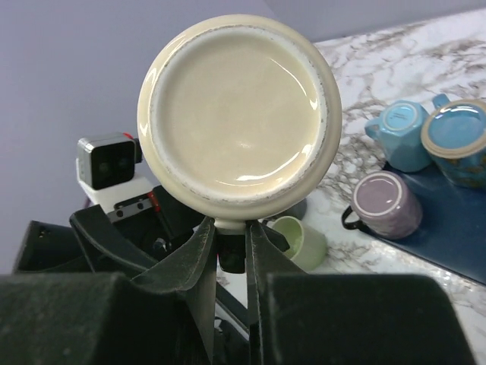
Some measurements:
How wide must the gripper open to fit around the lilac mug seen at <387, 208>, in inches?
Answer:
About 4.3 inches across.
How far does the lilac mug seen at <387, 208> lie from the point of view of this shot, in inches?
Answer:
Looks like 16.8 inches.
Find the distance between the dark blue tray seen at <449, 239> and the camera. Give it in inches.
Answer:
The depth is 17.0 inches.
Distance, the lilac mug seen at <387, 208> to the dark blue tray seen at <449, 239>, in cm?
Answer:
About 10.6 centimetres, straight-line.
